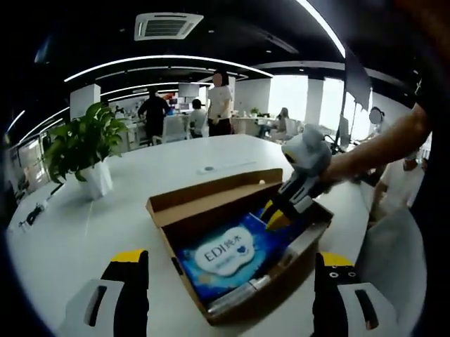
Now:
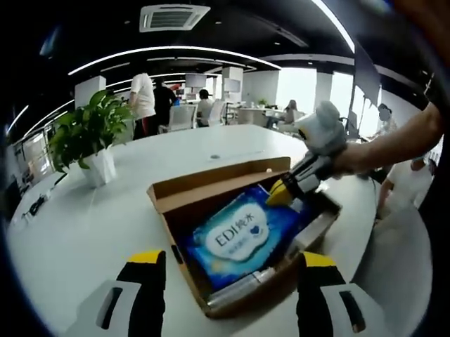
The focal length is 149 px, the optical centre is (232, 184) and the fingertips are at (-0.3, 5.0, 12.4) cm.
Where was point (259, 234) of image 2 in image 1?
[245, 253]
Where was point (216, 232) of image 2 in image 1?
[206, 248]
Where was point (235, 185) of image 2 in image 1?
[230, 198]
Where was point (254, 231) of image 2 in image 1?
[240, 250]
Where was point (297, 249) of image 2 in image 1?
[290, 257]
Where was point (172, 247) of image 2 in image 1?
[172, 259]
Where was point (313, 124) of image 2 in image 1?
[299, 148]
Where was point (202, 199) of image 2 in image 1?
[199, 213]
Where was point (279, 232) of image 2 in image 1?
[265, 251]
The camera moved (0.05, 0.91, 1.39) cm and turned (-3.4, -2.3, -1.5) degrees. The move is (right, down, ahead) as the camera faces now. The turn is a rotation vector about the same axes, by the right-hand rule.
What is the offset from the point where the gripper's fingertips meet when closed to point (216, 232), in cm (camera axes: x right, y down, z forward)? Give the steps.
Same point in image 1: (206, 248)
Lens distortion: small
Corrected for the turn = (206, 248) rotated by (3.4, 2.3, 1.5) degrees = (211, 237)
Shift in x = 211 - 216 = -5 px, too small to triangulate
Depth ≈ 22.7 cm
Right of the camera ≈ -2.5 cm
Down from the camera ≈ 7.5 cm
From the fingertips = (right, down, depth) - fingertips = (-2.5, 7.5, 22.7) - (-0.3, 5.0, 12.4) = (-2.2, 2.5, 10.3) cm
If I closed now, would that point be between the fingertips? no
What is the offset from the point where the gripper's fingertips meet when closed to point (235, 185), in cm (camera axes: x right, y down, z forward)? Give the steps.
Same point in image 1: (230, 198)
Lens distortion: small
Corrected for the turn = (230, 198) rotated by (3.4, 2.3, 1.5) degrees = (236, 189)
Shift in y = 189 - 185 = 4 px, too small to triangulate
Depth ≈ 29.5 cm
Right of the camera = (x - centre x) * depth / focal length = (235 - 232) * 29.5 / 149 = 0.6 cm
Down from the camera = (y - centre y) * depth / focal length = (185 - 184) * 29.5 / 149 = 0.2 cm
From the fingertips = (right, down, depth) - fingertips = (0.6, 0.2, 29.5) - (-0.3, 5.0, 12.4) = (0.9, -4.8, 17.1) cm
If I closed now, would that point be between the fingertips? no
